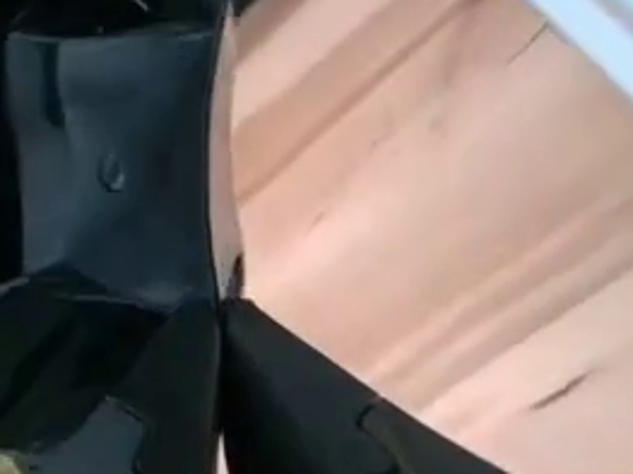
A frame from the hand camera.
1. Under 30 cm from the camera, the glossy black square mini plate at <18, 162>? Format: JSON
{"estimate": true}
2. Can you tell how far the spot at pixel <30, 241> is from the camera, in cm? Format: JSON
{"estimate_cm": 14.1}
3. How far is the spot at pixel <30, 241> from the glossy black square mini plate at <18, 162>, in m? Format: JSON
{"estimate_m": 0.015}
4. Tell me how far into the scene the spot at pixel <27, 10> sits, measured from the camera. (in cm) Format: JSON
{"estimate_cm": 12.5}
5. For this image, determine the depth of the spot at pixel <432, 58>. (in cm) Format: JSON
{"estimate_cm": 32.4}
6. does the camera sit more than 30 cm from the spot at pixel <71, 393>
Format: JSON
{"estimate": false}
